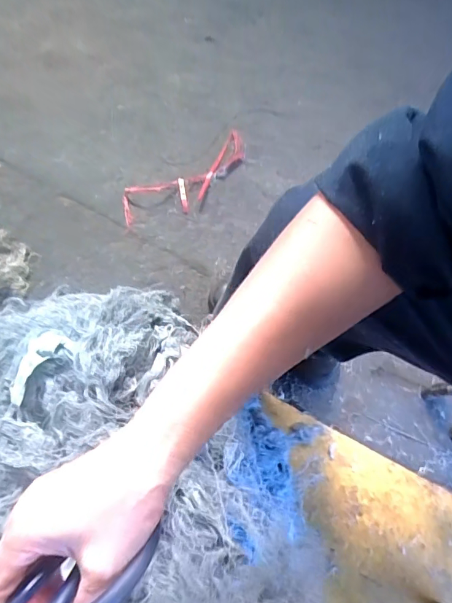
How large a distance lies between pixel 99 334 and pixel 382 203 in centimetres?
46.7

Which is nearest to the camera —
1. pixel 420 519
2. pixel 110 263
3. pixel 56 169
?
pixel 420 519

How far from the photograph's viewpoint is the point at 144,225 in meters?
0.927

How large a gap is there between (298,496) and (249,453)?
142mm

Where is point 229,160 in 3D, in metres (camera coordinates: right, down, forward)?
(0.009, -0.324, 1.002)

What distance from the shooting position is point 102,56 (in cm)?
123.4

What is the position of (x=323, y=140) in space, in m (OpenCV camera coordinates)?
(0.231, -0.381, 1.030)

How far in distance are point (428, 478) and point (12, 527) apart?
68.6 centimetres

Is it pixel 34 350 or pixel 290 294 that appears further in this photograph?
pixel 34 350

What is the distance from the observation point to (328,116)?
3.512 feet

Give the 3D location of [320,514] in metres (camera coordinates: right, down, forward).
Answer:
(0.149, 0.337, 0.686)

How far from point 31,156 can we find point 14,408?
2.070 feet

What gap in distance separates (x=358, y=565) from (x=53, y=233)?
82.9cm

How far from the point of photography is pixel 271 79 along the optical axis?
118.7 cm

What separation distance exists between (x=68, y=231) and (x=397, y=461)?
771mm

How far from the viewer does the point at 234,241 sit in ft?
2.984

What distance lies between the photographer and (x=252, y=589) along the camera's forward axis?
1.281 feet

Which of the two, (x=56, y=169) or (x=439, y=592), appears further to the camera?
(x=56, y=169)

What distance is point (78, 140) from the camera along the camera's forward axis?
3.442 feet

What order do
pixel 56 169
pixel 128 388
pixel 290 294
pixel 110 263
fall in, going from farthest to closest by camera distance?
pixel 56 169
pixel 110 263
pixel 128 388
pixel 290 294

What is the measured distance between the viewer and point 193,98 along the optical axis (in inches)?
43.55

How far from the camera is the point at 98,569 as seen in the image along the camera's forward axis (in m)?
0.227

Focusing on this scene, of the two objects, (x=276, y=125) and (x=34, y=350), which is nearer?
(x=34, y=350)
